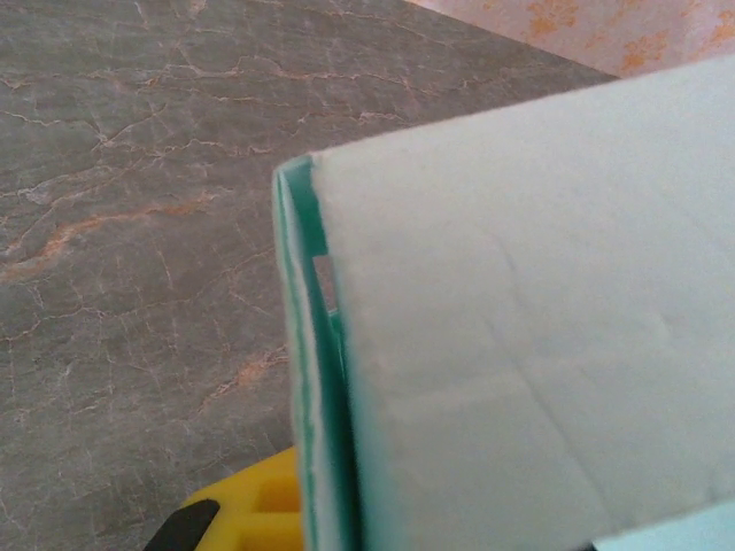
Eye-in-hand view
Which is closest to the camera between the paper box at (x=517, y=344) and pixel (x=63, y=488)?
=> The closer one is the paper box at (x=517, y=344).
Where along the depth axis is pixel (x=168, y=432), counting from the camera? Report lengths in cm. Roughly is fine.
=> Maybe 21 cm.
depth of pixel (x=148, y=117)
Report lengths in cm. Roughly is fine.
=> It's 27 cm away.
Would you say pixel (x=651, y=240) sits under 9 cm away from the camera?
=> Yes.
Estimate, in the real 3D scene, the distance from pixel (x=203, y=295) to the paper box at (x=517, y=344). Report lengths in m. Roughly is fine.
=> About 0.21 m, straight-line.
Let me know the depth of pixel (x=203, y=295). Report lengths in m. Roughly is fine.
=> Looks like 0.24 m.
